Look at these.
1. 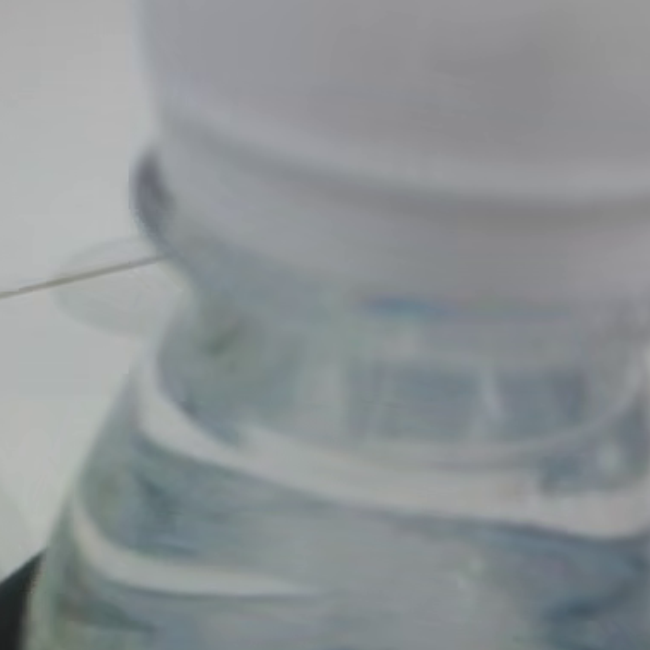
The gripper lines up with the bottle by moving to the right.
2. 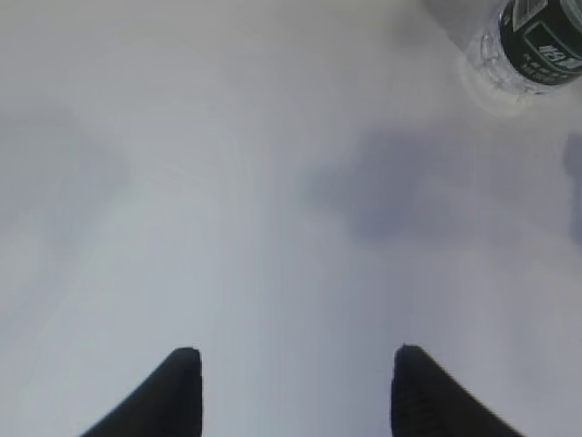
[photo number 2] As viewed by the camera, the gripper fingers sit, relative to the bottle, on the left.
